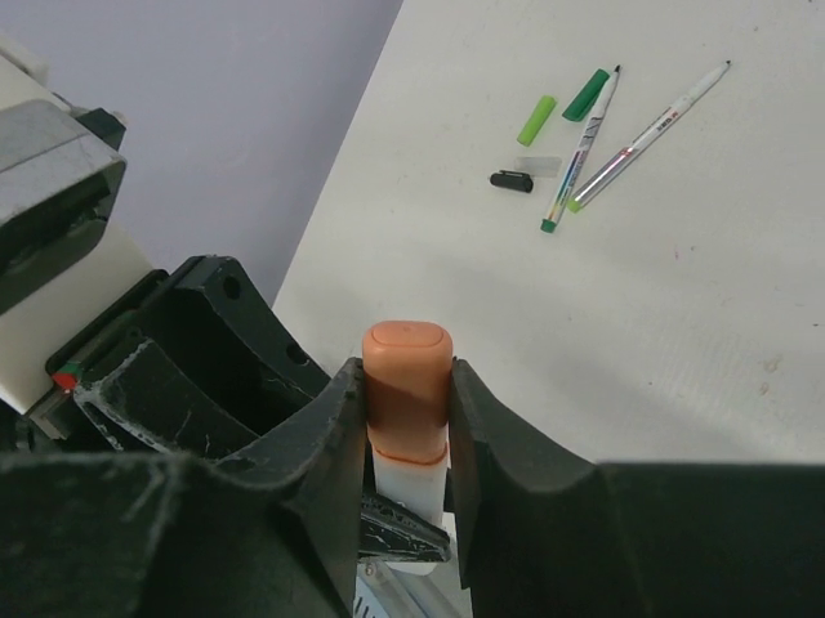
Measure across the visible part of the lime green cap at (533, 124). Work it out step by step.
Physical size ≈ 4.3 cm
Opposite edges: (522, 143), (551, 96)
Size in pixels = √((551 − 522)² + (143 − 96)²) = 55 px
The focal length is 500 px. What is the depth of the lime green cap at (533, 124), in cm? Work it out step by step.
Depth = focal length × physical size ÷ size in pixels = 500 × 4.3 ÷ 55 = 39.1 cm
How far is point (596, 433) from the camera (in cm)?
31.6
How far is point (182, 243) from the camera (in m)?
0.670
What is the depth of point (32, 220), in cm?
11.2
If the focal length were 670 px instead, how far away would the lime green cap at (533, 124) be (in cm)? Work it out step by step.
Depth = focal length × physical size ÷ size in pixels = 670 × 4.3 ÷ 55 = 52.4 cm
